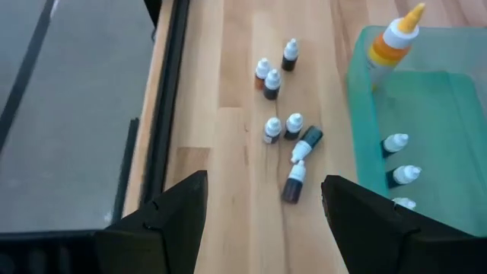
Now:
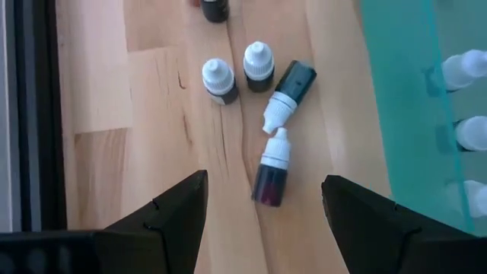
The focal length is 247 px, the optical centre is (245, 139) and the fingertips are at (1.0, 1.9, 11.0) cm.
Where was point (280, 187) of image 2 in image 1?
[298, 192]
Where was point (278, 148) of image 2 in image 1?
[298, 170]
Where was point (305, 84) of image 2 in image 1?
[317, 138]
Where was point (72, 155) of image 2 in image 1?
[174, 160]
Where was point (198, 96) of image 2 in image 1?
[255, 137]
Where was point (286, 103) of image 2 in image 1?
[306, 146]
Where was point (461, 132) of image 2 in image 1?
[396, 174]
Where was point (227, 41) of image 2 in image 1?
[275, 110]
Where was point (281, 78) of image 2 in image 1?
[304, 133]
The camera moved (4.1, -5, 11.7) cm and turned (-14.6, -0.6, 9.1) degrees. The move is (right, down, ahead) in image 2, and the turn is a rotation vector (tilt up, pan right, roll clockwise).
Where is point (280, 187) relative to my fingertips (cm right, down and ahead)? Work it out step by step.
In image 1: (298, 192)
Lens distortion: small
Corrected for the turn = (298, 192) rotated by (14.6, 0.6, -9.1) degrees = (302, 119)
Parallax in y = 119 - 187 = -68 px
Pixels from centre = 119 - 139 = -20 px
Depth = (focal length * move down - pixels from centre * move ahead) / parallax = (247 * (-5) - (-20) * 11.7) / (-68) = (-1235 - (-234)) / (-68) = -1001 / (-68) = 14.7 cm
Right of the camera = (x - centre x) * depth / focal length = (280 - 245) * 14.7 / 247 = 2.1 cm
Down from the camera = (y - centre y) * depth / focal length = (187 - 139) * 14.7 / 247 = 2.9 cm
From the fingertips = (right, down, depth) - fingertips = (2.1, 2.9, 14.7) - (1.0, 1.9, 11.0) = (1.1, 1.0, 3.7) cm
Between the fingers? no
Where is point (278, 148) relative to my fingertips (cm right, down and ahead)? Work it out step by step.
In image 1: (298, 170)
Lens distortion: small
Corrected for the turn = (298, 170) rotated by (14.6, 0.6, -9.1) degrees = (300, 98)
Parallax in y = 98 - 148 = -50 px
Pixels from centre = 98 - 139 = -41 px
Depth = (focal length * move down - pixels from centre * move ahead) / parallax = (247 * (-5) - (-41) * 11.7) / (-50) = (-1235 - (-479.7)) / (-50) = -755.3 / (-50) = 15.1 cm
Right of the camera = (x - centre x) * depth / focal length = (278 - 245) * 15.1 / 247 = 2.0 cm
Down from the camera = (y - centre y) * depth / focal length = (148 - 139) * 15.1 / 247 = 0.6 cm
From the fingertips = (right, down, depth) - fingertips = (2.0, 0.6, 15.1) - (1.0, 1.9, 11.0) = (1.0, -1.3, 4.1) cm
Between the fingers? no
